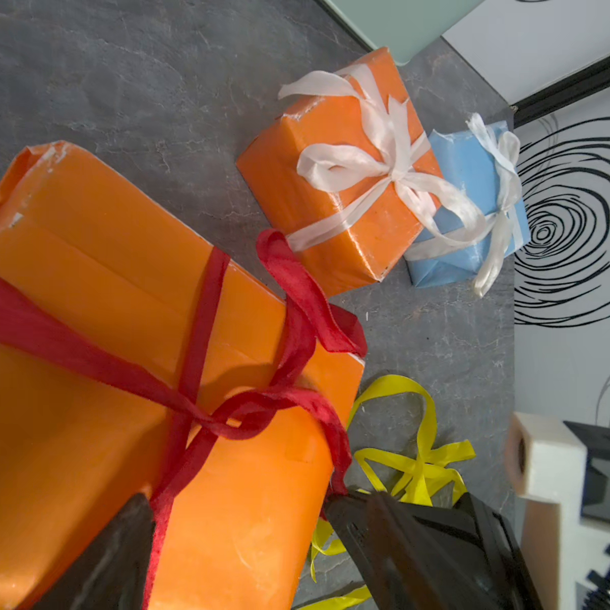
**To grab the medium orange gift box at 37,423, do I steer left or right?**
That's left.

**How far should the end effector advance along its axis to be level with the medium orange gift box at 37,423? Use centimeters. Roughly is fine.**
2 cm along the approach axis.

